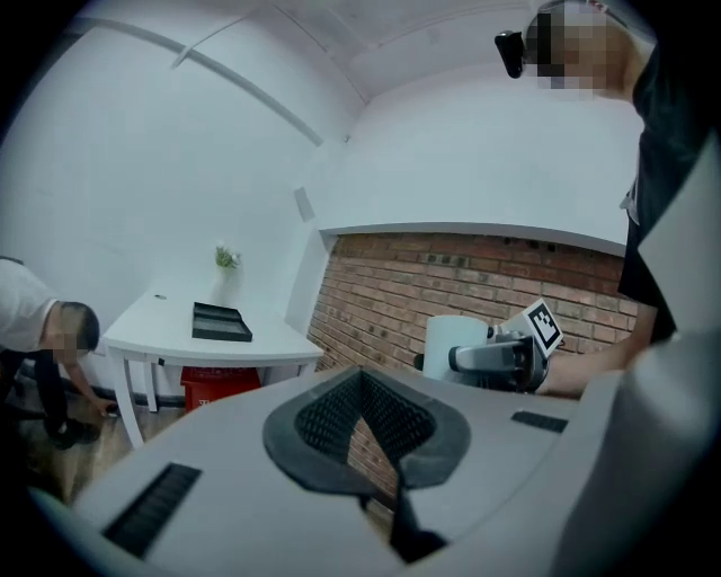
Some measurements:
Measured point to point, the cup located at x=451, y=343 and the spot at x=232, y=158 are one hundred thirty-one centimetres apart.
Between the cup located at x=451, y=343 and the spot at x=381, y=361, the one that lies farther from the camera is the spot at x=381, y=361.
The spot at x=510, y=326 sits nineteen centimetres from the camera.
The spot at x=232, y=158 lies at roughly seventy-two centimetres from the camera.
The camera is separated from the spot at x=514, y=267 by fifty-three centimetres.
